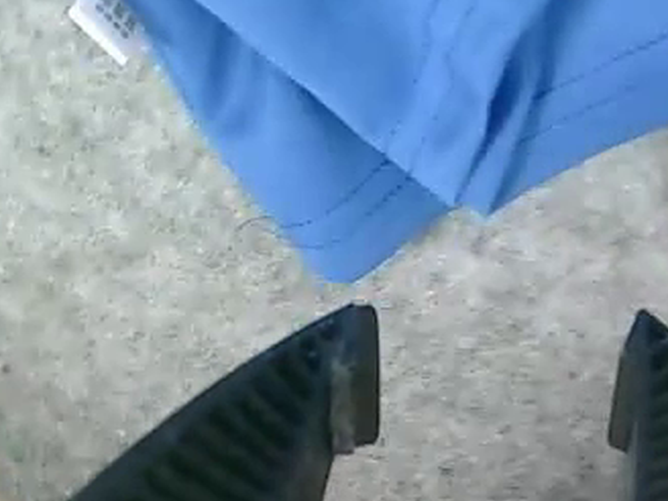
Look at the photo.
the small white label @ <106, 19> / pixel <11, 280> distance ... 0.077 m
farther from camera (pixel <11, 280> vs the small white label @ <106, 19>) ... pixel <11, 280>
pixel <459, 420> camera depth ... 0.244 m
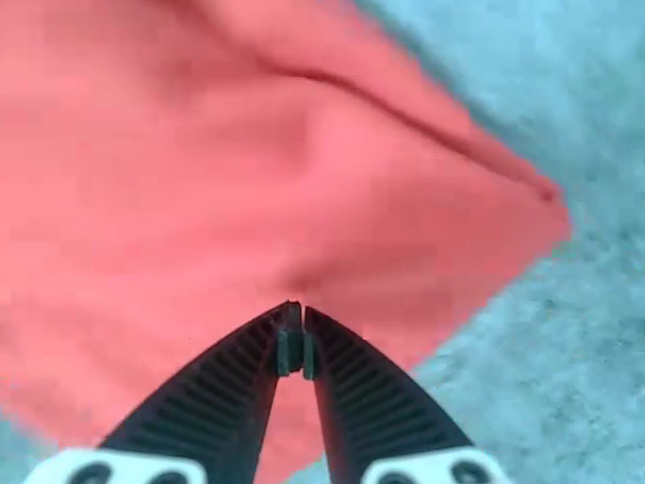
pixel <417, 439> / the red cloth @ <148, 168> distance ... 0.100 m
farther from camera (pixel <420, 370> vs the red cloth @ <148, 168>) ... pixel <420, 370>
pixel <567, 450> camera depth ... 0.179 m
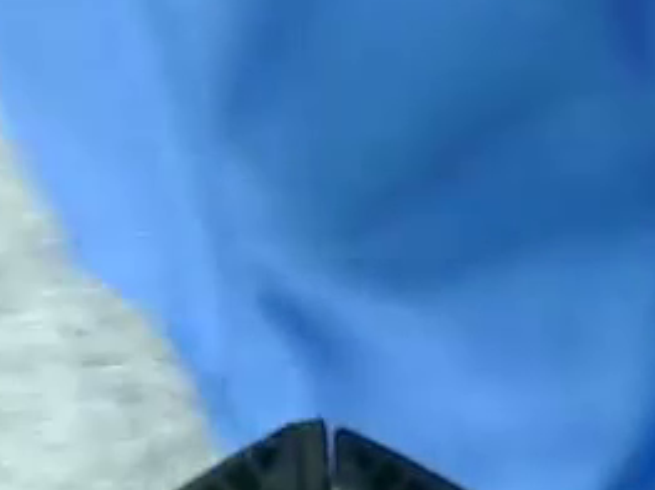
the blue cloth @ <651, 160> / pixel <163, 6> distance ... 0.069 m
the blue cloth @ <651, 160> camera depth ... 0.152 m
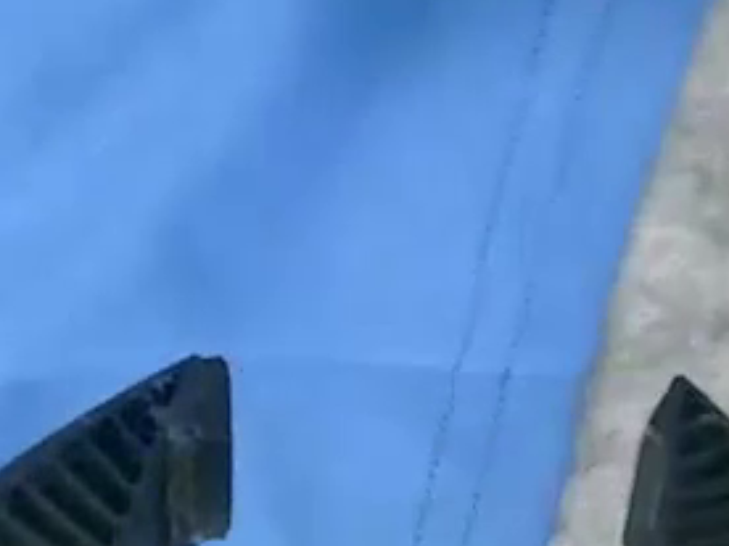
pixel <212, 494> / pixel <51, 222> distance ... 0.061 m
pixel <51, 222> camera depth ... 0.167 m
